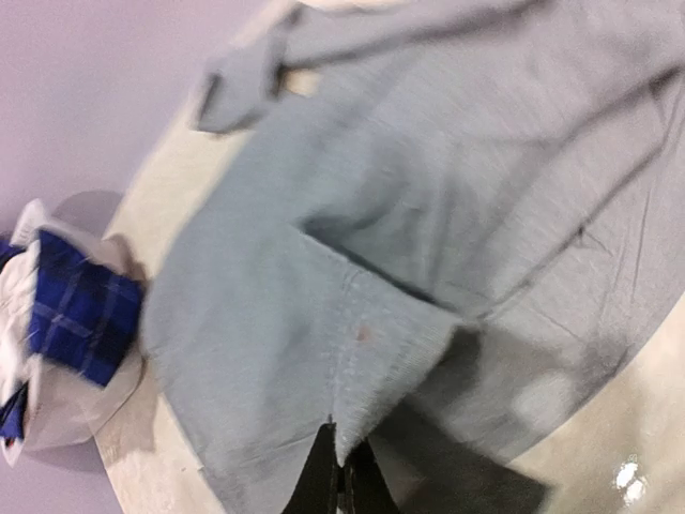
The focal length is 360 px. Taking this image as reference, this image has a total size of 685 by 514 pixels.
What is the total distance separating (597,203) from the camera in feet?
0.612

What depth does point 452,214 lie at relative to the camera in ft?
0.768

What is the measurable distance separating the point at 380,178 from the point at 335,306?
0.329 ft

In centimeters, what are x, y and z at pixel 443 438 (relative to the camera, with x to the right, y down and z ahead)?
(6.6, 11.9, 20.4)

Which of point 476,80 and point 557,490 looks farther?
point 476,80

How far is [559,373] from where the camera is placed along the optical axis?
0.180m

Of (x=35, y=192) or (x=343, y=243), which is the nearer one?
(x=343, y=243)

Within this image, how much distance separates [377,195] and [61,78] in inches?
16.90

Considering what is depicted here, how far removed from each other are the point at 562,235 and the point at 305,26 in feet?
1.032

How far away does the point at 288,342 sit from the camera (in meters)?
0.278

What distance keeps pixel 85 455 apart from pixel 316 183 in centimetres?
56.3

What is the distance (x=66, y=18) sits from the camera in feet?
0.948

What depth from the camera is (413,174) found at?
254 mm

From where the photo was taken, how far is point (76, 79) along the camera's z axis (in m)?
0.351

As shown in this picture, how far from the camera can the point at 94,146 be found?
0.429 m

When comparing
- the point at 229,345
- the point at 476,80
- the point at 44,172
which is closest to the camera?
the point at 476,80

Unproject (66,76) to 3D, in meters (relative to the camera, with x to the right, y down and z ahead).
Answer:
(-0.349, -0.224, 0.338)

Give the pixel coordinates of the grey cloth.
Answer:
(369, 354)
